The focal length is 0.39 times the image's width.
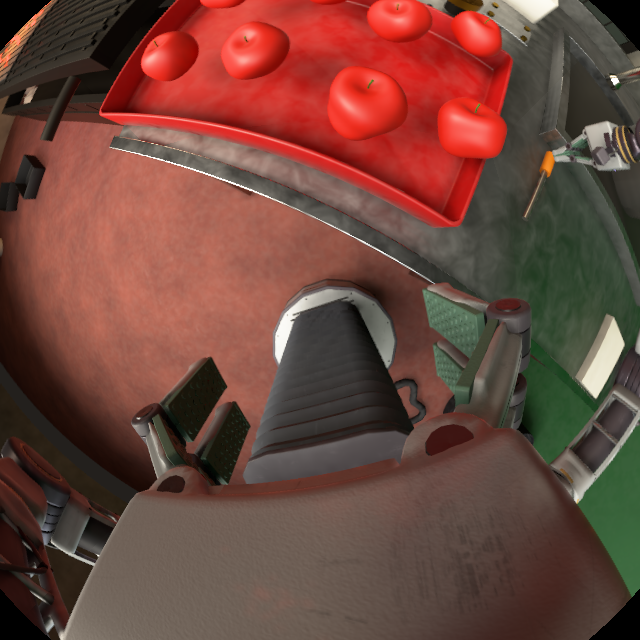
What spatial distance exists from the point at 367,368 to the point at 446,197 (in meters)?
0.379

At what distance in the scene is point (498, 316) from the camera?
0.062 metres

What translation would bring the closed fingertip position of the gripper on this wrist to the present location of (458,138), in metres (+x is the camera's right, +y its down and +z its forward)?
(0.175, -0.258, 0.103)

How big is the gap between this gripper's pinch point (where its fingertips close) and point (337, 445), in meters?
0.262

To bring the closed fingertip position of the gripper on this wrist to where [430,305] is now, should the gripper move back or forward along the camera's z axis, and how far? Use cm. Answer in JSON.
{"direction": "back", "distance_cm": 1.7}

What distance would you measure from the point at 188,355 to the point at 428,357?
152.7cm

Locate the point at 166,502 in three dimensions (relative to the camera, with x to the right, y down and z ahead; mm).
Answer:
(-30, 35, 33)

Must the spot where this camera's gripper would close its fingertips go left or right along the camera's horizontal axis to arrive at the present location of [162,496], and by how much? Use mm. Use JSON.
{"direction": "left", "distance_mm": 36}

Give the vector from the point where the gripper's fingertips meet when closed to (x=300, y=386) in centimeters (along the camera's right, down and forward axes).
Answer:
(-4.5, 11.6, 39.2)

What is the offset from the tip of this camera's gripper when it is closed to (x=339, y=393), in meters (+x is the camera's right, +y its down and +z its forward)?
(0.033, 0.114, 0.334)

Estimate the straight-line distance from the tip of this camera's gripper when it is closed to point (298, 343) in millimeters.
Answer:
668

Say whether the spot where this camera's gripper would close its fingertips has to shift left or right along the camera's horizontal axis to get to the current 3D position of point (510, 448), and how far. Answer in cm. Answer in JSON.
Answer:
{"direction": "right", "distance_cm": 2.3}

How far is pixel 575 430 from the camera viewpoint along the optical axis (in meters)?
0.808

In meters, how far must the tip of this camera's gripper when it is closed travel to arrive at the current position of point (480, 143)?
0.333

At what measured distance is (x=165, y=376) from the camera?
1531 millimetres

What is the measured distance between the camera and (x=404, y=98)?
20.4cm

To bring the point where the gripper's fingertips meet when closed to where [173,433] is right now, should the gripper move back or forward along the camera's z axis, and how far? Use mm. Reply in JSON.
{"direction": "back", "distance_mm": 51}

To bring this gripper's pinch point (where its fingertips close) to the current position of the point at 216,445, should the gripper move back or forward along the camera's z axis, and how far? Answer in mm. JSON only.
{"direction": "back", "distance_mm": 25}

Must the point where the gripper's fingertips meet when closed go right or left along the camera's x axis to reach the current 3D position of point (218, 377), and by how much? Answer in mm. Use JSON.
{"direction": "left", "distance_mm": 58}

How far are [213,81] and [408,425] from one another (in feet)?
2.403
